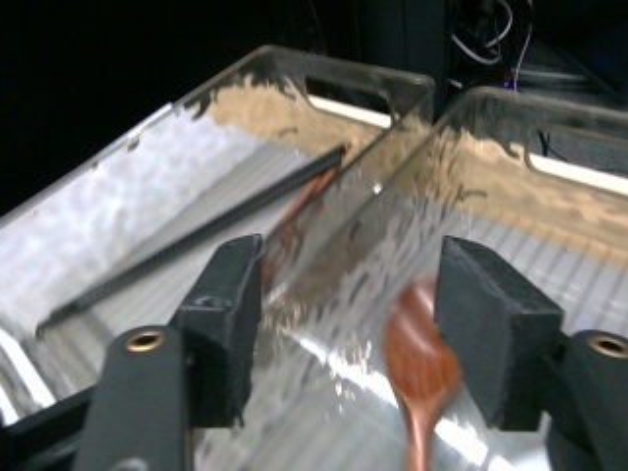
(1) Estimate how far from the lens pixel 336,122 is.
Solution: 34.1 centimetres
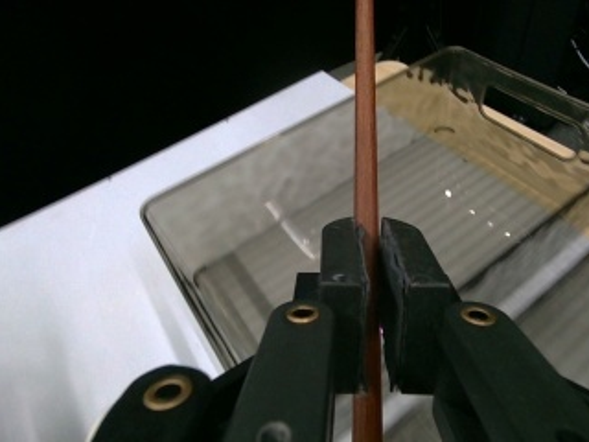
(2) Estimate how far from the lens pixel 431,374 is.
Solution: 7.3 centimetres
